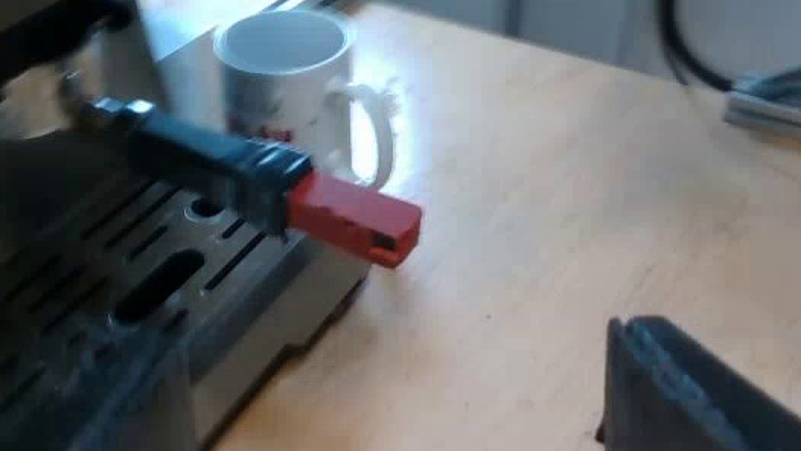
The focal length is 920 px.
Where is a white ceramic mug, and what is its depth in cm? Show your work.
Location: (300, 72)
Edge pixels: (224, 114), (376, 92)
Span in the image = √((376 - 224)² + (114 - 92)²) = 154 px
Actual span ≈ 9.4 cm
Depth = focal length · actual span / span in the image = 920 · 9.4 / 154 = 56.2 cm
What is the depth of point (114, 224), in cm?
47.0
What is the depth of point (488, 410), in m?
0.441
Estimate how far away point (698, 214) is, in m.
0.555
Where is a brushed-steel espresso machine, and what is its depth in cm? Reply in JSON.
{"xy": [79, 316], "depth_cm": 42.1}
